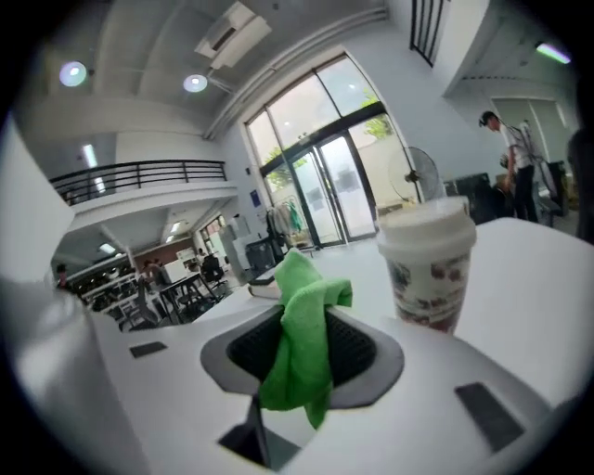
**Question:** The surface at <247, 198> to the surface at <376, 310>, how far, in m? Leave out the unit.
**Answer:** 4.33

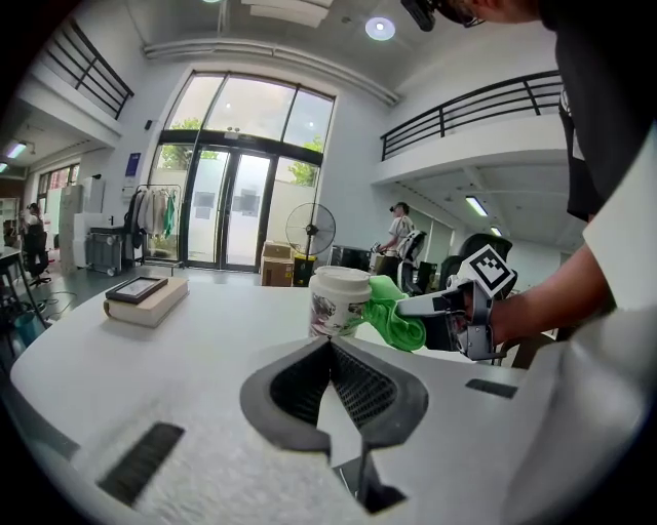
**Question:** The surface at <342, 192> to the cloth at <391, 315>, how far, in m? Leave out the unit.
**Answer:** 3.28

